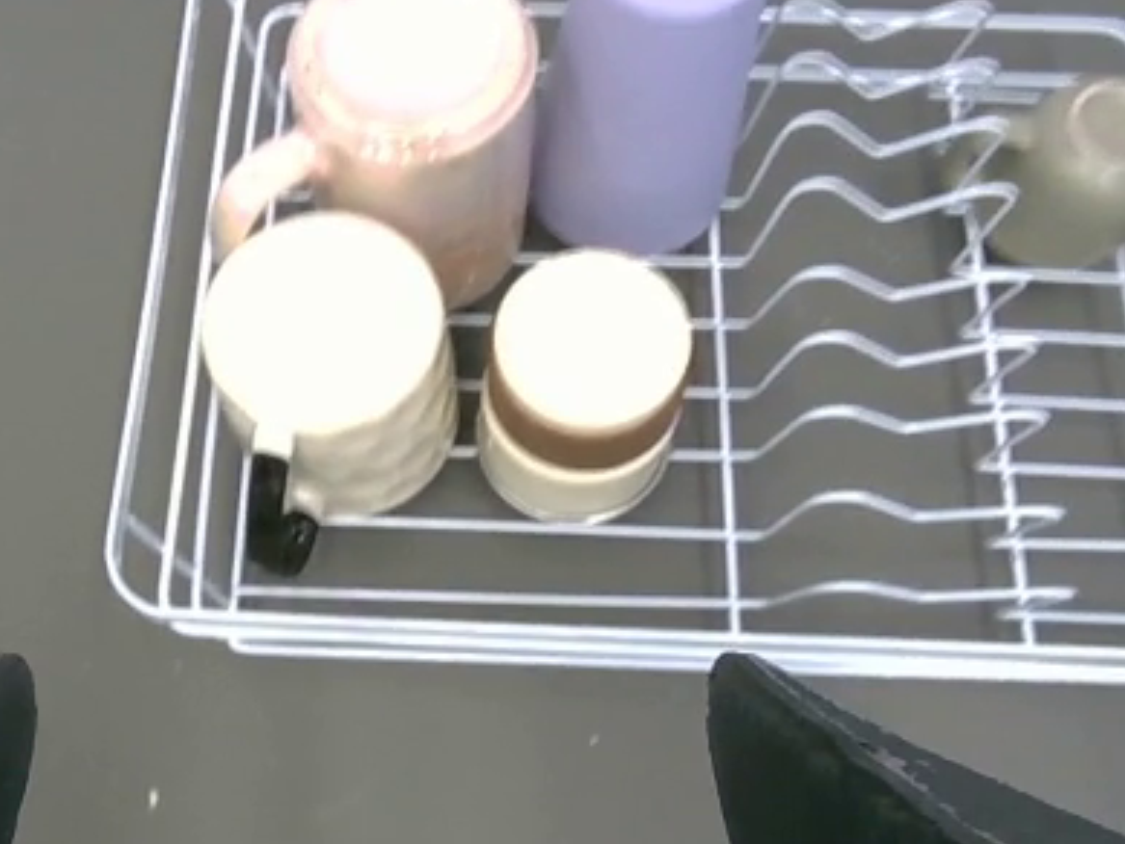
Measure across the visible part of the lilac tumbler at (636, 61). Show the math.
Real size: about 6.7 cm
Opposite edges: (557, 44), (744, 84)
Size in the image = sqrt((744 - 557)^2 + (84 - 44)^2) = 191 px
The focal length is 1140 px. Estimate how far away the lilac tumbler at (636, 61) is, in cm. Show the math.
Depth = focal length * real size / size in the image = 1140 * 6.7 / 191 = 40.0 cm
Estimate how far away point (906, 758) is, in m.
0.105
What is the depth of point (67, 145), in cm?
53.3
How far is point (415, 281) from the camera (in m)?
0.378
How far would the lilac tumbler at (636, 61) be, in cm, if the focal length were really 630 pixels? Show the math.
Depth = focal length * real size / size in the image = 630 * 6.7 / 191 = 22.1 cm
